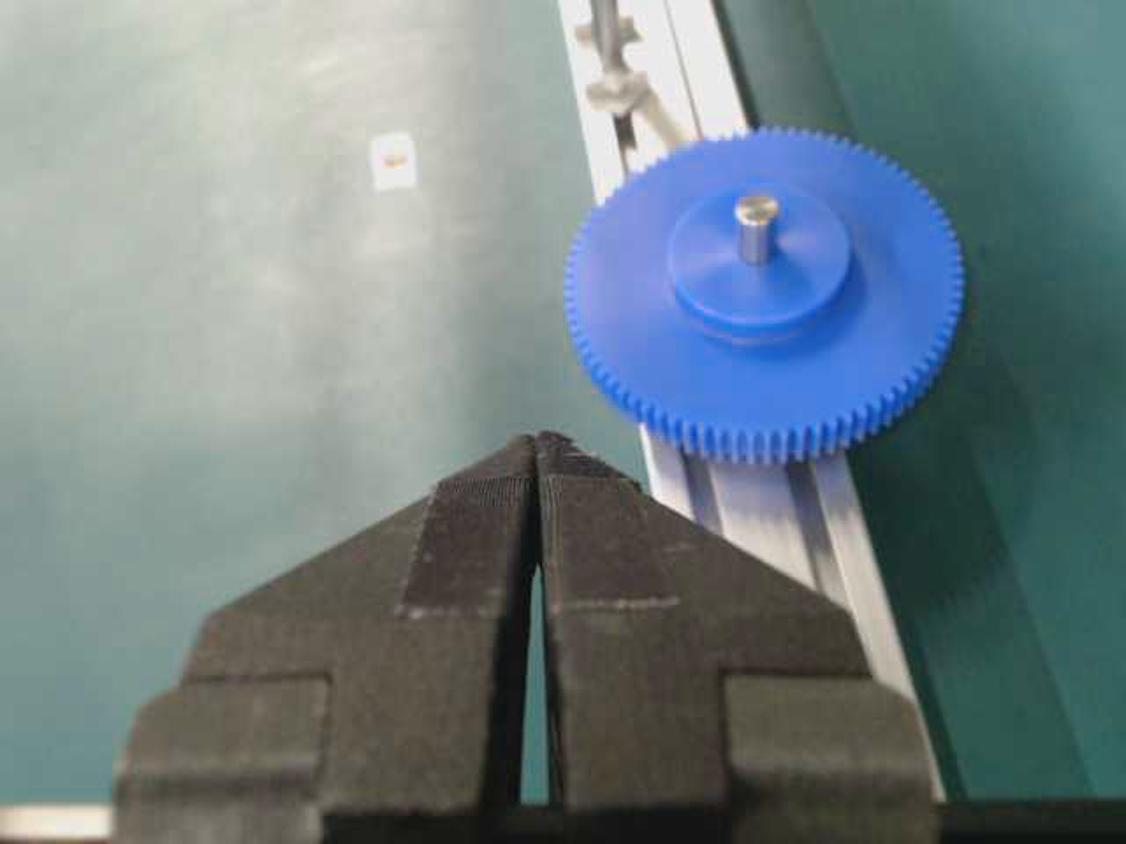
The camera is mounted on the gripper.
(1) how wide the large gear is? Tell me briefly.
Solution: roughly 4.5 in
